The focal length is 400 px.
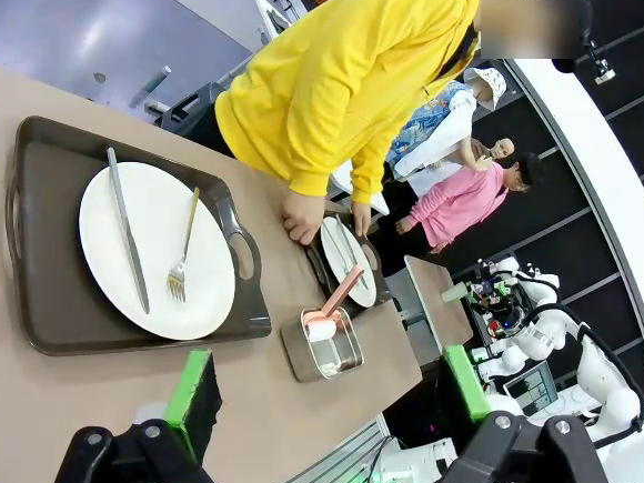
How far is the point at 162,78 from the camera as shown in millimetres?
1941

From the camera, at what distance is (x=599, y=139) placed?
384.1cm

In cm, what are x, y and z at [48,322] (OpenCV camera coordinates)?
(-27.3, 8.0, 33.2)

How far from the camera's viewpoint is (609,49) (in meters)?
3.75

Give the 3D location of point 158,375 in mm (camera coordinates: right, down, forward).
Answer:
(-189, 155, 422)

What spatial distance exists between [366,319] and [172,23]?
252.1 cm

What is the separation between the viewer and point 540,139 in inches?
174.61

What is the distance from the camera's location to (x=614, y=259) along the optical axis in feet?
12.21

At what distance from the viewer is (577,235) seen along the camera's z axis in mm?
4058

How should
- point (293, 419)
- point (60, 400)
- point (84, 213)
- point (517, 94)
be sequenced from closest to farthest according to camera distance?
point (60, 400)
point (84, 213)
point (293, 419)
point (517, 94)

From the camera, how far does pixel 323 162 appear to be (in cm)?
78.4

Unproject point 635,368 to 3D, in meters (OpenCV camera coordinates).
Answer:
(3.587, 1.431, 3.444)

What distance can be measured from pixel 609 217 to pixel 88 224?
15.679 ft

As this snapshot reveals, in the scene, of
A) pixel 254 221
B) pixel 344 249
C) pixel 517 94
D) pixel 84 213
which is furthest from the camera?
pixel 517 94

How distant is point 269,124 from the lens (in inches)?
34.51

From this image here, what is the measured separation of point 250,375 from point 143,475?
1.612 ft

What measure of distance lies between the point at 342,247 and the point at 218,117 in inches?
18.15

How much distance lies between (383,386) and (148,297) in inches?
25.34

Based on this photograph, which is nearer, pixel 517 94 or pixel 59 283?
pixel 59 283

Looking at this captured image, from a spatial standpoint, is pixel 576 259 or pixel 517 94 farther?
pixel 517 94

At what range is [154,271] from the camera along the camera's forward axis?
483 millimetres

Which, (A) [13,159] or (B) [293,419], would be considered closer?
(A) [13,159]

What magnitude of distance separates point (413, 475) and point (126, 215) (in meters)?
0.94
